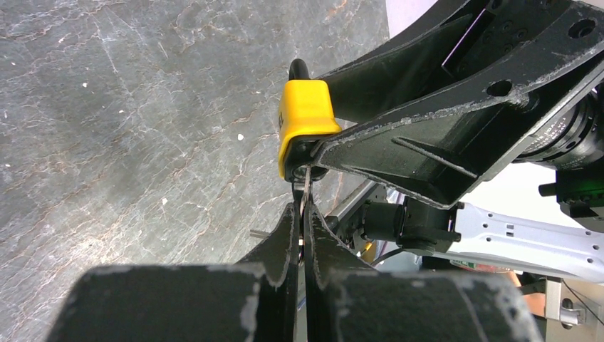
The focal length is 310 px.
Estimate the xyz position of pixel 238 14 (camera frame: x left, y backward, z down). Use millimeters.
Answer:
(68, -302, -155)

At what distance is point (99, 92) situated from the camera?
0.671 feet

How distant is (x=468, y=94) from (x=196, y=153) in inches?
8.44

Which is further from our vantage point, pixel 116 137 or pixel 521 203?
pixel 521 203

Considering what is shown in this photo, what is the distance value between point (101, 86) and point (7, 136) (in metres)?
0.059

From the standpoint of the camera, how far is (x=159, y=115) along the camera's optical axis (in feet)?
0.785

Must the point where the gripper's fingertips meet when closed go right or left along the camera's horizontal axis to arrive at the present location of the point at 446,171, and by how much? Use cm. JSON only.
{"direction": "right", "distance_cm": 7.5}

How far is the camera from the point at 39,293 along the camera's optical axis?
181 millimetres

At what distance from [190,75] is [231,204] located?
122 mm

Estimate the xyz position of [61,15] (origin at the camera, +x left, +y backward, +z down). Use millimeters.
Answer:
(150, -187, -96)

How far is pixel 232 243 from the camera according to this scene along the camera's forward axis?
11.87 inches

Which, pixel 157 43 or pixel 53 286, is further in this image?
pixel 157 43

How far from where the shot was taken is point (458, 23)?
6.38 inches

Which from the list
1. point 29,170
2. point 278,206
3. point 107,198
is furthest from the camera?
point 278,206

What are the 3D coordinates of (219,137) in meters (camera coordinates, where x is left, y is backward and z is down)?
(0.082, -0.286, -0.032)

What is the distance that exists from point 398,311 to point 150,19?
0.270m

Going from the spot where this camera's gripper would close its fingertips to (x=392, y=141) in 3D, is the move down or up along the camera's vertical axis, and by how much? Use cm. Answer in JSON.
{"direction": "up", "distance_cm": 3.2}

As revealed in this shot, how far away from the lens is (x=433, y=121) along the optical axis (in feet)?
0.449

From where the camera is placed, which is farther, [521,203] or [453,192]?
[521,203]

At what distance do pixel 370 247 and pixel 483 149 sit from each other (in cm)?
43.1

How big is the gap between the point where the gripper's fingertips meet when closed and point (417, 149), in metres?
0.061

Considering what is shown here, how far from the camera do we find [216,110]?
28.4cm

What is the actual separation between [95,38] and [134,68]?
0.092 feet

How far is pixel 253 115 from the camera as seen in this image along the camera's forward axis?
0.321 metres

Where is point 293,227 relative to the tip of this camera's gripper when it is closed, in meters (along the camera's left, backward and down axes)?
(0.003, 0.039, 0.001)

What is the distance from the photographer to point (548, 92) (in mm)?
128

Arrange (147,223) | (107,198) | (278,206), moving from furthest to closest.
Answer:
1. (278,206)
2. (147,223)
3. (107,198)
